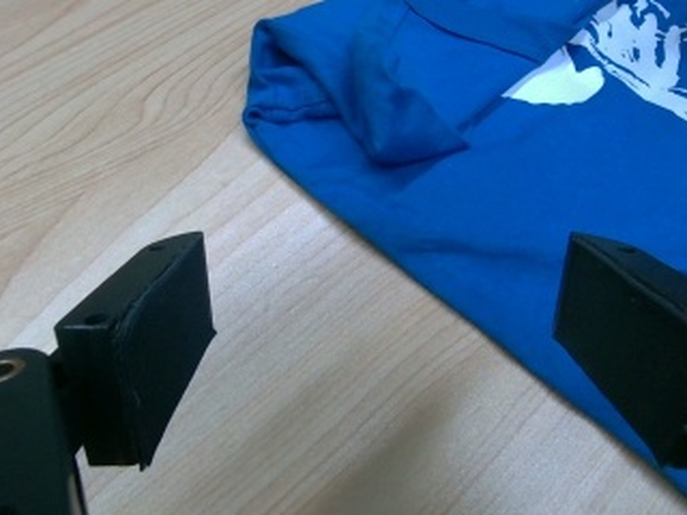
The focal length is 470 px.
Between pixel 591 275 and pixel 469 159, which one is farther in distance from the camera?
pixel 469 159

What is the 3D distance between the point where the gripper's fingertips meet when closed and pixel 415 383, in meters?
0.042

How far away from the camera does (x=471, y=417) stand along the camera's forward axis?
129mm

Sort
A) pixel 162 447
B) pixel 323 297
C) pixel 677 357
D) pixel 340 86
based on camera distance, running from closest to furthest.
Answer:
pixel 677 357 → pixel 162 447 → pixel 323 297 → pixel 340 86

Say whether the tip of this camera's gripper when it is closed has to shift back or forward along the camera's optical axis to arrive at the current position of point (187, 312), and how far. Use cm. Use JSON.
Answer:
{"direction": "back", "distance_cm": 2.0}

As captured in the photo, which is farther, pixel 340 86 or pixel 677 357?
pixel 340 86

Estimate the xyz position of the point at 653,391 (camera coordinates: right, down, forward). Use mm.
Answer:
(50, 22, 74)

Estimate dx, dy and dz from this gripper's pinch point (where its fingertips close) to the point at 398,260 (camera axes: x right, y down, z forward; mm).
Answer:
(7, -1, 38)

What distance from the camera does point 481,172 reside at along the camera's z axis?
16.7 cm

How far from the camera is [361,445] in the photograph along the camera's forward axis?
12.5 centimetres

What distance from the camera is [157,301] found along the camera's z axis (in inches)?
3.07

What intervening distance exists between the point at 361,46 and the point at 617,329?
0.125m

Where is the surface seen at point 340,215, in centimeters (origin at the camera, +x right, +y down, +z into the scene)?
(-0.1, -1.4, 15.6)

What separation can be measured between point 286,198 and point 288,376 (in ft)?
0.202

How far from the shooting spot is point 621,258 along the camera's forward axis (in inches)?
3.28

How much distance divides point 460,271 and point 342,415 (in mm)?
58

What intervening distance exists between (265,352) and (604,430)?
98mm

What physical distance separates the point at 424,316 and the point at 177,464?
0.262ft

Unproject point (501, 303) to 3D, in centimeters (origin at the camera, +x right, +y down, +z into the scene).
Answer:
(4.9, 1.4, 14.4)

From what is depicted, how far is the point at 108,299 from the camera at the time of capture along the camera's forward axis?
73 millimetres

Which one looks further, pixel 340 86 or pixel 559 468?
pixel 340 86

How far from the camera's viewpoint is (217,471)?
0.121 metres

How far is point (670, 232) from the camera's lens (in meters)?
0.159

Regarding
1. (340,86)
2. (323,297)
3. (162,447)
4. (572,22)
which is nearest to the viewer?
(162,447)

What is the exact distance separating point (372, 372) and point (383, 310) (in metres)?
0.020

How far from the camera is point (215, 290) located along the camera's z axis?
14.4cm

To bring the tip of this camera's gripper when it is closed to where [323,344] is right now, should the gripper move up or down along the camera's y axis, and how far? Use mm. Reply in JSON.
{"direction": "down", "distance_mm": 24}
